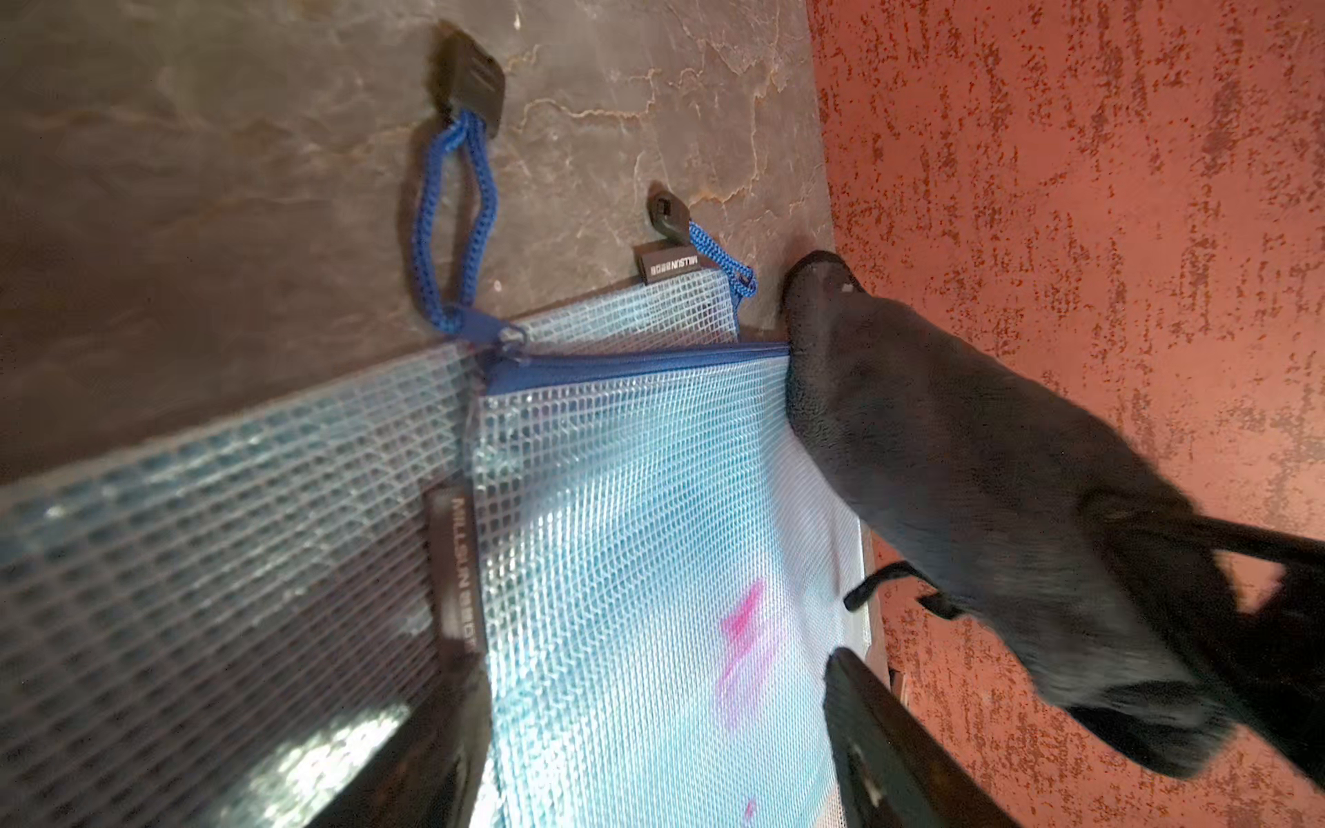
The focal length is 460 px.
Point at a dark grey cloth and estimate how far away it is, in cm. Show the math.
Location: (959, 455)
Opposite edges: (932, 582), (1096, 418)
Apparent size = sqrt((1096 - 932)^2 + (582 - 418)^2) = 232 px
True size: about 9.8 cm
Depth = focal length * true size / apparent size = 460 * 9.8 / 232 = 19.4 cm
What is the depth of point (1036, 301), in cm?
36.1
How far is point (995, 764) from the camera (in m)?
0.531
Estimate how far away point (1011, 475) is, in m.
0.200
